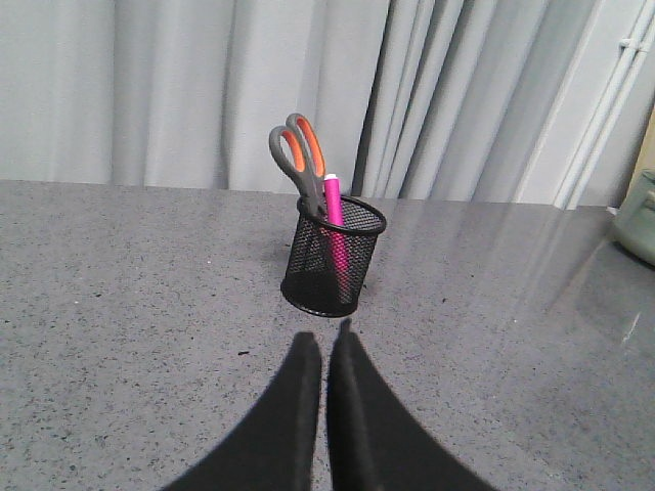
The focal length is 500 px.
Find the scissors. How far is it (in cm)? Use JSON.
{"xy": [305, 171], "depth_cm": 47.4}
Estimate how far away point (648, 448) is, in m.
0.431
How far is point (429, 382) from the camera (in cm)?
44.0
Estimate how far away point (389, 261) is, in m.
0.644
